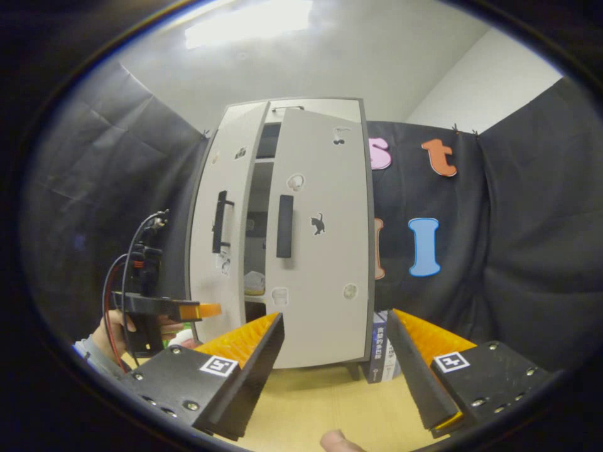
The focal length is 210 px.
nearest to cam (the shoe cabinet at [287, 239]|the spot at pixel [492, 172]): the shoe cabinet at [287, 239]
camera range gap the spot at pixel [364, 273] over the spot at pixel [434, 342]: 365 mm
closest between the spot at pixel [342, 166] and the spot at pixel [444, 167]: the spot at pixel [342, 166]
depth offset the spot at pixel [483, 193] relative to the spot at pixel [200, 205]: 232 mm
distance from the spot at pixel [492, 172] to the shoe cabinet at [287, 239]: 1179 mm
